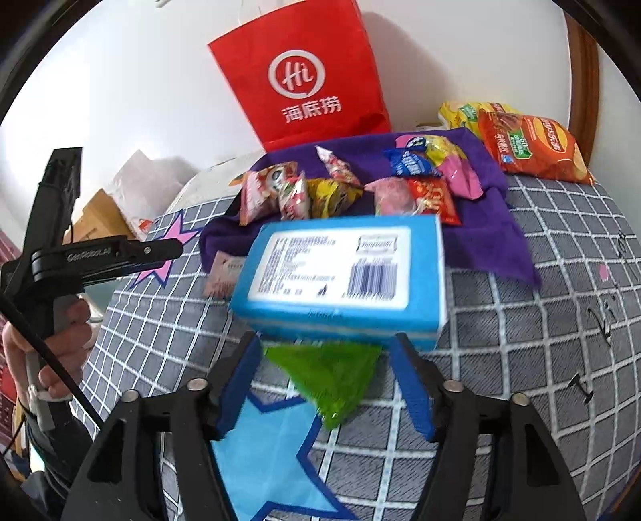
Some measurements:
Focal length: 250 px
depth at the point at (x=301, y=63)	10 in.
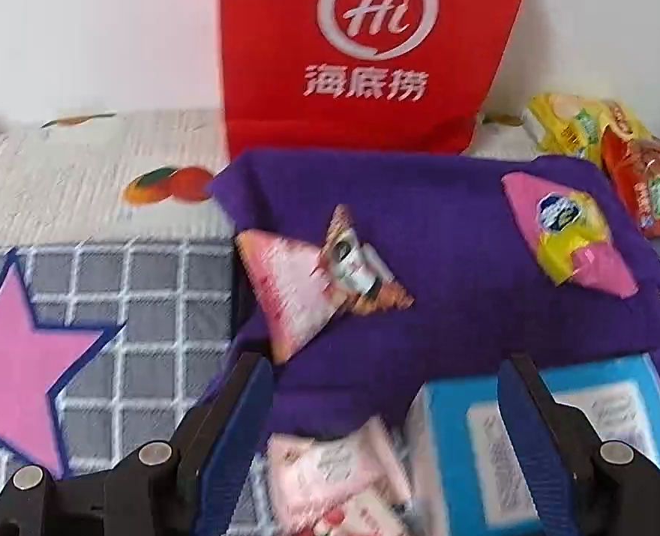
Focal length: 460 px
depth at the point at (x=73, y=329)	11 in.
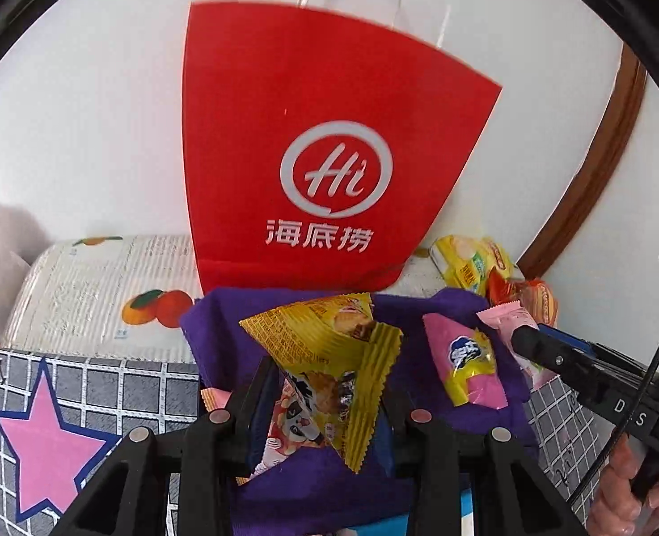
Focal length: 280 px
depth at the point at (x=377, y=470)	7 in.
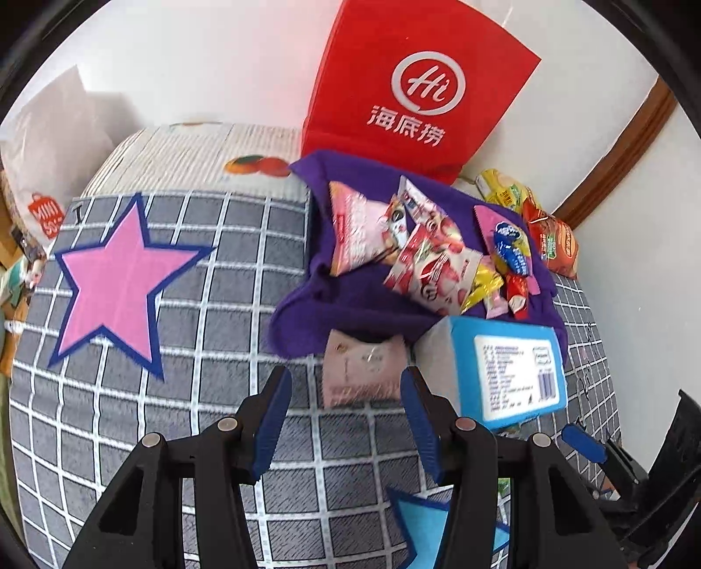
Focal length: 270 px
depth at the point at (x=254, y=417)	3 in.
